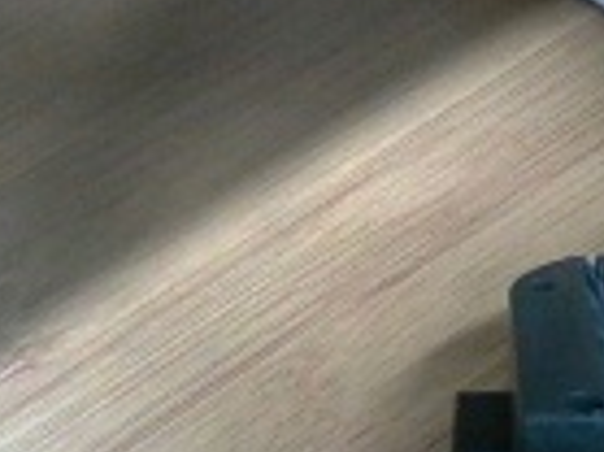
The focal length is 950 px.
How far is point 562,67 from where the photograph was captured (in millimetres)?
136

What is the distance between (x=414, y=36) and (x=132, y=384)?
0.066 m

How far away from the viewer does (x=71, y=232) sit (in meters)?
0.148

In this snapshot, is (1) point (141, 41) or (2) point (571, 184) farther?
(1) point (141, 41)

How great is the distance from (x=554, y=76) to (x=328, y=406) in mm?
58

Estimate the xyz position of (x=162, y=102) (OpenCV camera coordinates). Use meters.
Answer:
(-0.021, -0.019, 0.157)

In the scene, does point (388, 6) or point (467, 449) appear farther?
point (388, 6)

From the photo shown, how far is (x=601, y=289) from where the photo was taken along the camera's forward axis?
0.090 meters

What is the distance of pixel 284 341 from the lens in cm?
12.7

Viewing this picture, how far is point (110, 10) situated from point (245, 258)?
5.9cm

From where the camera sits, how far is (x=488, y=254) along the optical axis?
0.407 feet

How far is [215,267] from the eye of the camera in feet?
0.449

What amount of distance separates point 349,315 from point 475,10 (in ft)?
0.176

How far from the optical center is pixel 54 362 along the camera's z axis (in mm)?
137

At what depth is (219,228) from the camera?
0.459 feet

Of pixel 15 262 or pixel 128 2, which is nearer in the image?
pixel 15 262

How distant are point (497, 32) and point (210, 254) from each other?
0.177 ft

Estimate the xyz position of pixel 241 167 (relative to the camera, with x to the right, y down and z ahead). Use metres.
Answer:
(-0.008, -0.008, 0.145)

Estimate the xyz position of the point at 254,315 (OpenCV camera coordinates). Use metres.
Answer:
(-0.006, 0.012, 0.130)

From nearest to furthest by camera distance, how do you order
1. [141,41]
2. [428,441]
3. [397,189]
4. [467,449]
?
1. [467,449]
2. [428,441]
3. [397,189]
4. [141,41]

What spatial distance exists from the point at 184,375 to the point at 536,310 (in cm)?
5.7

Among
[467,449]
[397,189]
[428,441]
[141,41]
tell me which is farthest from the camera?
[141,41]

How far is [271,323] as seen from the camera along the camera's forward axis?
12.9cm
